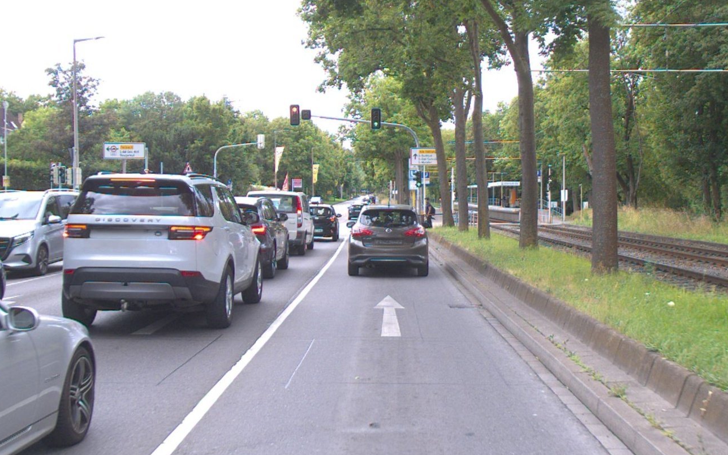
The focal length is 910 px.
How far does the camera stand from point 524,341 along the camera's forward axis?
407 inches

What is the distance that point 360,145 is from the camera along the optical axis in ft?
244

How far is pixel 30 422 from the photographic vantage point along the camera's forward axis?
17.0ft

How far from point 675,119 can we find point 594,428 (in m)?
39.1

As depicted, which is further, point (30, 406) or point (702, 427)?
point (702, 427)

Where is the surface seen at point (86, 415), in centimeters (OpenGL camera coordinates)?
(-179, -115, -604)

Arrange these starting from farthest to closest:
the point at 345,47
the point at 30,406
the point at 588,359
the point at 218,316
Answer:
the point at 345,47
the point at 218,316
the point at 588,359
the point at 30,406

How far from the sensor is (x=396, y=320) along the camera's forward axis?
484 inches

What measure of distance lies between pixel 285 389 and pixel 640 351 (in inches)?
117

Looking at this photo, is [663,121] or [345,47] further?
[663,121]

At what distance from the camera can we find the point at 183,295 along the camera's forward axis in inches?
418

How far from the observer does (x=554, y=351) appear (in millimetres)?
8911

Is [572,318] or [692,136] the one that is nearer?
[572,318]

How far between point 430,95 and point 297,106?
1163 centimetres

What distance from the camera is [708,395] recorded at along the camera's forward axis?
19.6ft

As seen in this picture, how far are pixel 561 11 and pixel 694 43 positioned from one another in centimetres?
2635

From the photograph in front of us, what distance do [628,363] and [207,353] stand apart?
4.31 m

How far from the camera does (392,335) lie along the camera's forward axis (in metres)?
10.8

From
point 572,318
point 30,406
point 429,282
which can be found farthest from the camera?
point 429,282

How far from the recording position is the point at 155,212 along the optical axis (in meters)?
10.6

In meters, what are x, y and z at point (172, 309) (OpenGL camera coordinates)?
(-2.34, -0.96, -11.32)

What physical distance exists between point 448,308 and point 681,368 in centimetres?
743

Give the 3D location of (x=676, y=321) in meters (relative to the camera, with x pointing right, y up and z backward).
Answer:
(2.67, -0.77, -7.71)
